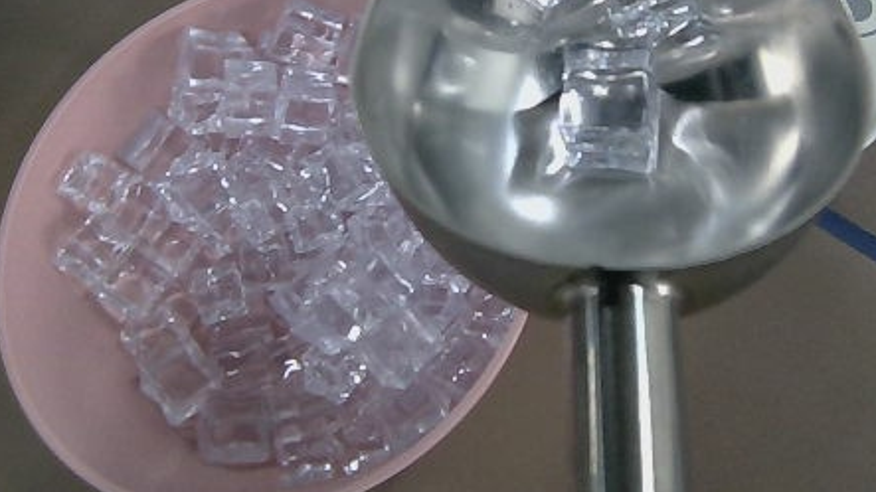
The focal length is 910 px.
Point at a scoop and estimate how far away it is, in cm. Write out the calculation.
Position in the image: (455, 72)
Edges: (454, 262), (866, 84)
Apparent span = √((866 − 454)² + (262 − 84)²) = 449 px
Real span ≈ 8.4 cm
Depth = focal length × real span ÷ apparent span = 910 × 8.4 ÷ 449 = 17.0 cm
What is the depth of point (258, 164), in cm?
37.0
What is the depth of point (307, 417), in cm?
33.7
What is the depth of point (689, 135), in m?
0.17
